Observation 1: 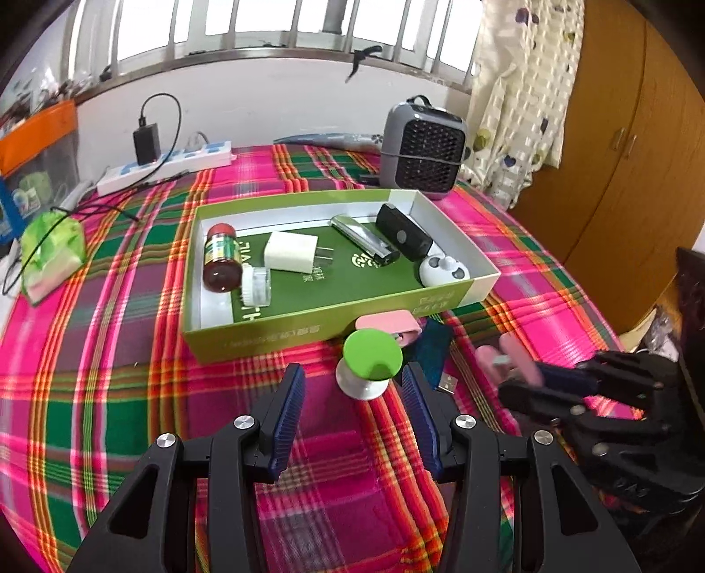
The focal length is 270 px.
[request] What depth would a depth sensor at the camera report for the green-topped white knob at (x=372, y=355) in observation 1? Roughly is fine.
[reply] approx. 14 centimeters
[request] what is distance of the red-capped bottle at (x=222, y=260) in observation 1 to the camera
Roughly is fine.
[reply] approx. 17 centimeters
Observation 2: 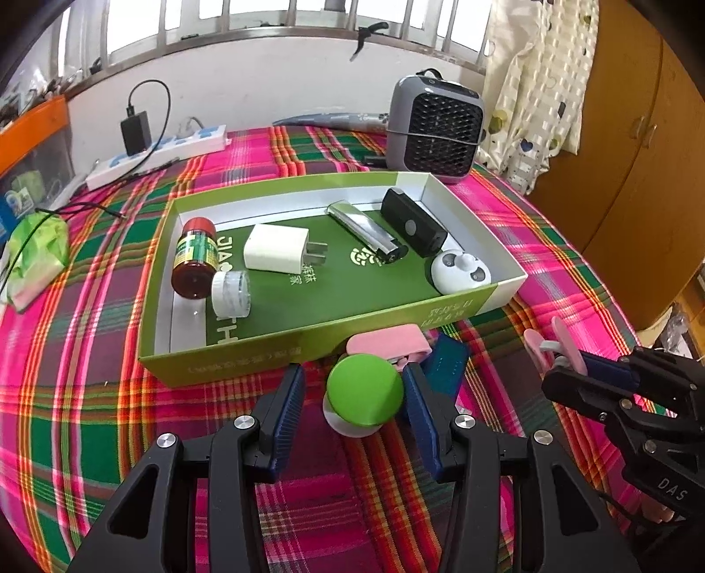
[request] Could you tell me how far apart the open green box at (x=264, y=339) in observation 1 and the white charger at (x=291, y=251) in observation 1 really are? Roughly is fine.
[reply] approx. 8 centimeters
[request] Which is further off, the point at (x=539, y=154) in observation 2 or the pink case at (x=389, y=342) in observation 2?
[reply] the point at (x=539, y=154) in observation 2
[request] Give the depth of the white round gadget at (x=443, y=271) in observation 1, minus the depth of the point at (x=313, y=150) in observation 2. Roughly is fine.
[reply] -12 centimeters
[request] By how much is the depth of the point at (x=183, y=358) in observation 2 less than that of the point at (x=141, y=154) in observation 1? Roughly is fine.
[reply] 19 centimeters
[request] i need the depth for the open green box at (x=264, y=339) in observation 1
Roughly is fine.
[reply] approx. 15 centimeters
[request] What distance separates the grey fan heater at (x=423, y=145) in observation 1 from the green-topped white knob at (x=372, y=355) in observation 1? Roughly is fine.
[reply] approx. 28 centimeters
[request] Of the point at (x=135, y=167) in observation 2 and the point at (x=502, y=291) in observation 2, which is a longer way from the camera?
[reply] the point at (x=135, y=167) in observation 2
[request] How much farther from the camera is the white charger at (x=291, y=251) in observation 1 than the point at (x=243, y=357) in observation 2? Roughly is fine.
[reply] 9 centimeters
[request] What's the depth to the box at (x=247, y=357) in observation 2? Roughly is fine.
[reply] approx. 12 centimeters
